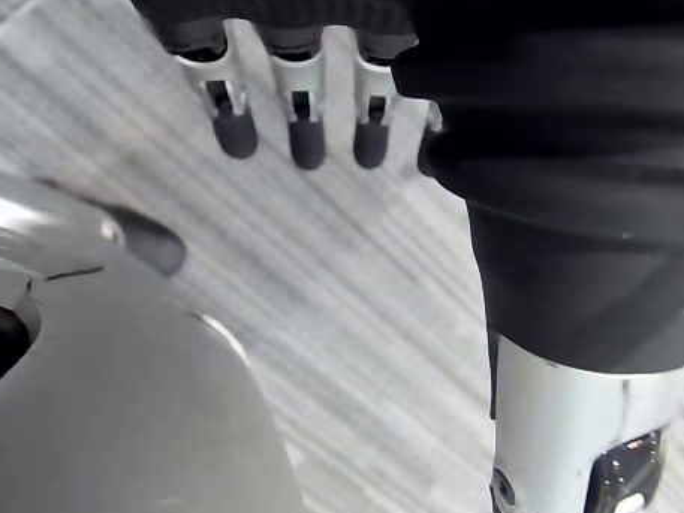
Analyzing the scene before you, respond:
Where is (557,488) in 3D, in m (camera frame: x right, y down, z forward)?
(0.050, 0.053, 0.104)

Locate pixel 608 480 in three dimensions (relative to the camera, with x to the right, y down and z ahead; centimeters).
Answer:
(5.8, 4.9, 10.0)

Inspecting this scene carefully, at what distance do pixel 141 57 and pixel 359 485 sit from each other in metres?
0.60

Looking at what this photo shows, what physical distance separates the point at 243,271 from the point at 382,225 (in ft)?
0.63

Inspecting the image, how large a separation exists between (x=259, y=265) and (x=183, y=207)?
112 mm

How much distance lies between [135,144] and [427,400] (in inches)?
19.90

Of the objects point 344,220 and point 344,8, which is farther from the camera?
point 344,220

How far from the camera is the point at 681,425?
824 mm

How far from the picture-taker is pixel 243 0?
0.09 m

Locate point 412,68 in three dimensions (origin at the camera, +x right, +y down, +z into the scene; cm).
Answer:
(1.0, -2.8, 6.6)

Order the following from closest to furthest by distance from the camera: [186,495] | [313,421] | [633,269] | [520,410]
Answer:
[633,269]
[520,410]
[186,495]
[313,421]

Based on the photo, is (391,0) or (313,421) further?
(313,421)

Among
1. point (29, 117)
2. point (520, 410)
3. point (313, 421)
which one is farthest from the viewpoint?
point (313, 421)

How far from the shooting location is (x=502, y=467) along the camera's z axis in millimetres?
115

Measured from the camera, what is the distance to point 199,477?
0.504 ft

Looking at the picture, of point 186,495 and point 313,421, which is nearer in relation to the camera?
point 186,495

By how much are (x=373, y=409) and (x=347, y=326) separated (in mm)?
124

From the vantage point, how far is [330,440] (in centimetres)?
61.3

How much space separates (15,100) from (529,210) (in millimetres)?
564

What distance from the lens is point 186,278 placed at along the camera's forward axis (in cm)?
53.5

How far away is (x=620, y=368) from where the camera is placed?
7.6cm

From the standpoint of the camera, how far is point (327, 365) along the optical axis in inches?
23.66

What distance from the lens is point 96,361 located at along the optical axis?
0.17m
